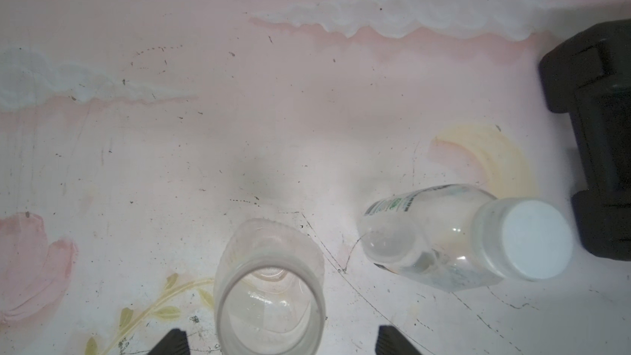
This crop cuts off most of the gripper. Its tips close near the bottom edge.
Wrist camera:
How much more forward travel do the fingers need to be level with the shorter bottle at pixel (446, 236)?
6.6 cm.
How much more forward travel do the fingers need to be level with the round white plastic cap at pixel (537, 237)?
4.1 cm.
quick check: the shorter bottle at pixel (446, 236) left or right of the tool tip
Right.
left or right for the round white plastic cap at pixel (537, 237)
Right.
